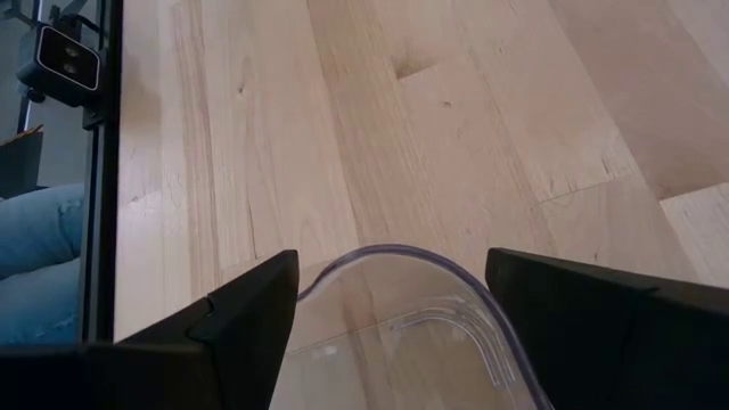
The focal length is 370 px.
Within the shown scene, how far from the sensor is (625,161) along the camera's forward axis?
6.91 inches

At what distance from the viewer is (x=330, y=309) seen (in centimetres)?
20.4

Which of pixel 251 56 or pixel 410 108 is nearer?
pixel 410 108

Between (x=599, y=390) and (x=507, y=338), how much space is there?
11.4 cm

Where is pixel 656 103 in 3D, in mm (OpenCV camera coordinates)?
(143, -49, 178)

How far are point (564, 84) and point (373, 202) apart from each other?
120 mm

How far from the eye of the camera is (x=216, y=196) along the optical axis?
0.831 ft

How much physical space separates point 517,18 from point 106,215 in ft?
1.052

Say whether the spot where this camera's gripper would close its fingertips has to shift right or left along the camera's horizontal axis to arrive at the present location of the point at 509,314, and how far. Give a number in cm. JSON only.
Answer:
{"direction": "right", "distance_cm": 2.7}

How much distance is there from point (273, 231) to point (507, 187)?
13.8cm

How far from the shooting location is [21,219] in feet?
2.279

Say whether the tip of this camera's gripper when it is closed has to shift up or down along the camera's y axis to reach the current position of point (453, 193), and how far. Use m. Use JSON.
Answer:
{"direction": "up", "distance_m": 0.024}

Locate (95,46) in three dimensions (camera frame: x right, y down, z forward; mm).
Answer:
(-256, -151, 349)

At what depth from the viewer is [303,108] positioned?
0.817 feet

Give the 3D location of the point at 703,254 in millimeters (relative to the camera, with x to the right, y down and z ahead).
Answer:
(145, 22, 156)

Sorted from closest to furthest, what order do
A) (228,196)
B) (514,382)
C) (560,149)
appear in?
(514,382) → (560,149) → (228,196)

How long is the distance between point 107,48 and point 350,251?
318 millimetres

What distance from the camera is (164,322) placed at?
6.5 cm

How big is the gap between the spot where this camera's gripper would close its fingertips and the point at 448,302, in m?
0.087

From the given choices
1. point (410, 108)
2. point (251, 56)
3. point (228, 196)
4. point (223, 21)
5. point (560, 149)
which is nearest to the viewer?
point (560, 149)

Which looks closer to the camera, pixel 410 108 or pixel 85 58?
pixel 410 108

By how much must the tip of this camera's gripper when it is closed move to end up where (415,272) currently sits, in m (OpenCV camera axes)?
(0.016, 0.017, 0.085)

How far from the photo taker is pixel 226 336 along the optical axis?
0.064 metres

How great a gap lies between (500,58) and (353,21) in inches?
4.16

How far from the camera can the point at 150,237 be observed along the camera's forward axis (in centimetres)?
26.4

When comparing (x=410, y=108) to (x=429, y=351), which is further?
(x=410, y=108)

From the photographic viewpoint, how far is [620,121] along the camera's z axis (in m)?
0.181
